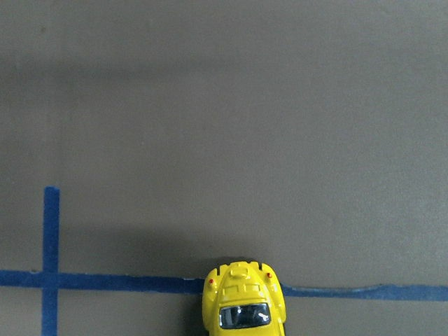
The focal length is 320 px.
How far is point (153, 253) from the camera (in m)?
0.20
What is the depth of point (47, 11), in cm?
20.3
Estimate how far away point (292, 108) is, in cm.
20.1
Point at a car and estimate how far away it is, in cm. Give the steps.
Position in the image: (243, 300)
Endpoints: (202, 298), (283, 298)
Span in pixels = 283 − 202 = 81 px
True span ≈ 4.5 cm
Distance from the camera = focal length × true span ÷ span in pixels = 320 × 4.5 ÷ 81 = 17.8 cm
